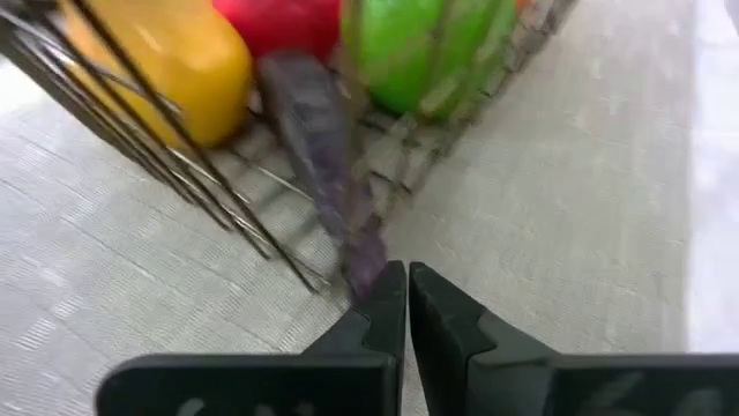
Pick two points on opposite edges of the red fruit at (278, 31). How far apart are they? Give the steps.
Actual span ≈ 4.6 cm
Opposite edges: (237, 31), (338, 31)
Apparent span = 338 - 237 = 101 px
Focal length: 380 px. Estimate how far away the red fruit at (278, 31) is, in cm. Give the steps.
Depth = focal length * actual span / apparent span = 380 * 4.6 / 101 = 17.3 cm
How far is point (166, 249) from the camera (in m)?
0.171
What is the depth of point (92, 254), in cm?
17.0
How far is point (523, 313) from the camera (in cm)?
15.1
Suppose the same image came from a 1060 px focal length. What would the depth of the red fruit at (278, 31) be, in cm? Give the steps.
Depth = focal length * actual span / apparent span = 1060 * 4.6 / 101 = 48.3 cm
